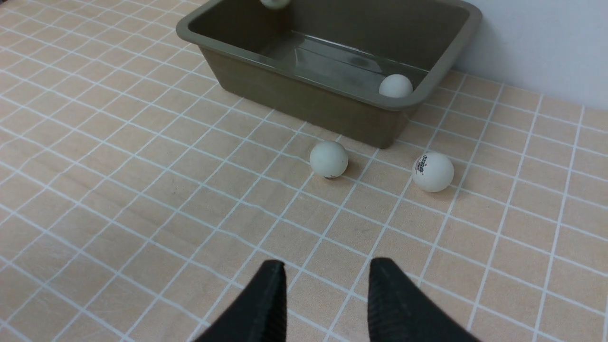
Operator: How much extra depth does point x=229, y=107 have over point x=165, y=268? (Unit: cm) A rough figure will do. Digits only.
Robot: 15
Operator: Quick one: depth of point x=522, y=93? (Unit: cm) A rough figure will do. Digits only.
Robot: 55
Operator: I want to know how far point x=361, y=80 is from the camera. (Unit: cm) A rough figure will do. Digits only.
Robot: 57
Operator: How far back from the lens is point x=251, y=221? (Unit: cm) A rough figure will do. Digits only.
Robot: 42
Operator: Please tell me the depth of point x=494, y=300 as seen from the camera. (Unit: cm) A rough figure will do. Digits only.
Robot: 36
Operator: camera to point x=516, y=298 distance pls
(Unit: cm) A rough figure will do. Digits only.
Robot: 36
